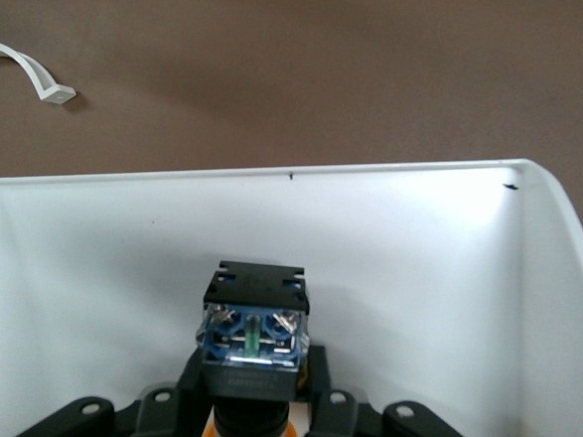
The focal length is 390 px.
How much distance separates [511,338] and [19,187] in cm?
24.5

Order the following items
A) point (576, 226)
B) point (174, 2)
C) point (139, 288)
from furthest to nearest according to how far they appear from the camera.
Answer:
1. point (174, 2)
2. point (139, 288)
3. point (576, 226)

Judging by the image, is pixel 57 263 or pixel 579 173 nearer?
pixel 57 263

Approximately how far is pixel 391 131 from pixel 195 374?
302 mm

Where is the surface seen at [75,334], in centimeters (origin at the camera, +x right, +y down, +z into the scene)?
(-11.3, 6.1, 19.8)

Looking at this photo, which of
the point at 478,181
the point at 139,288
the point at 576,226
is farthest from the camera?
the point at 139,288

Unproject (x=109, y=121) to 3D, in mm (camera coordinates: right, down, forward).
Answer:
(-193, -103, 406)

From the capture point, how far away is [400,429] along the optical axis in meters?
0.100

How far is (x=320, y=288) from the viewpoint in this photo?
173 millimetres

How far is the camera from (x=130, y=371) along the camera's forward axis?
0.190 m

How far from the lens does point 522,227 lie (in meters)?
0.159

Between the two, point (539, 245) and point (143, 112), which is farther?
point (143, 112)

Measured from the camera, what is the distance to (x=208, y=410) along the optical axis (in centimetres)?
14.0

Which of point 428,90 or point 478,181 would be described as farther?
point 428,90

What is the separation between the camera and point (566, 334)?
0.142m

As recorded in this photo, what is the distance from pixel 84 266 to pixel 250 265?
0.324 feet

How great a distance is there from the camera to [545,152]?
34.9 cm

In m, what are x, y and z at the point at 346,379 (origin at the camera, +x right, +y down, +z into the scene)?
(0.025, 0.073, 0.172)

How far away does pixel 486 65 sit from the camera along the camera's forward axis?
354 millimetres

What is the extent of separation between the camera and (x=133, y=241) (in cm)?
18.5

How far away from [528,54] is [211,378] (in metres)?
0.385

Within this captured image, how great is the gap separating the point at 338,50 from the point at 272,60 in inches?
2.53

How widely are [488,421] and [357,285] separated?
0.270ft
